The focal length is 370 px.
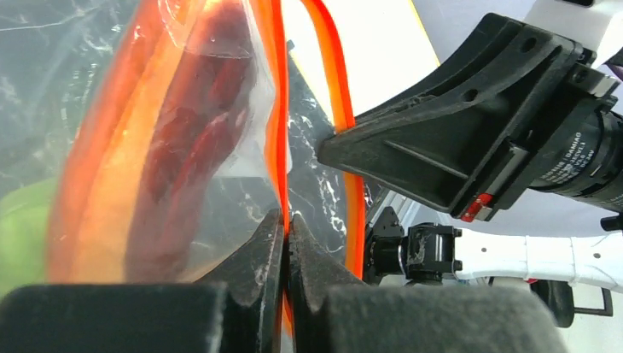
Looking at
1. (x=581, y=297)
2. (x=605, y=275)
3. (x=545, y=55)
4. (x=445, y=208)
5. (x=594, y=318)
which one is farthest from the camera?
(x=594, y=318)

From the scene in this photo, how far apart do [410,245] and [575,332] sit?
8.061 feet

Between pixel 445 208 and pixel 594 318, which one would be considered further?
pixel 594 318

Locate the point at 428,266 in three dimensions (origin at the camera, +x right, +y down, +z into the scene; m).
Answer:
(0.165, 0.126, 0.531)

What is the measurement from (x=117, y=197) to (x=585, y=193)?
0.285 meters

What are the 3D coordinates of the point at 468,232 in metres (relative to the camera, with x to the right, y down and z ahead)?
(0.222, 0.079, 0.533)

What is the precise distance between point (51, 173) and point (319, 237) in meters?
0.352

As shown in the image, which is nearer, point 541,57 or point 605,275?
point 541,57

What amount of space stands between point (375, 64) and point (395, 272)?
326 millimetres

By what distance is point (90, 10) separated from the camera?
1.163 ft

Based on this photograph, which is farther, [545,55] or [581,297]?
[581,297]

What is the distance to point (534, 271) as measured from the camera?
19.04 inches

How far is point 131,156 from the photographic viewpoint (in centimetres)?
23.1

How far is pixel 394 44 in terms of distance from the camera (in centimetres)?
57.4

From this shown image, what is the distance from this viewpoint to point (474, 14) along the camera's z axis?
0.610m

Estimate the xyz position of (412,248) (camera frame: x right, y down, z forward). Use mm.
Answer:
(148, 106, 554)

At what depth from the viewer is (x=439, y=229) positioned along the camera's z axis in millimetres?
545

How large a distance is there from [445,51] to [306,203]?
377 mm

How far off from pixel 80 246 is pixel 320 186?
0.380m

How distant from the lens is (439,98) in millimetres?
190

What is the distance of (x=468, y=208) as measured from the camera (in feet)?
0.677

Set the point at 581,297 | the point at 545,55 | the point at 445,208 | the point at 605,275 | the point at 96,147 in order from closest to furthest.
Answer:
1. the point at 545,55
2. the point at 445,208
3. the point at 96,147
4. the point at 605,275
5. the point at 581,297

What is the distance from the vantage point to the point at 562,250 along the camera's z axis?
482 mm
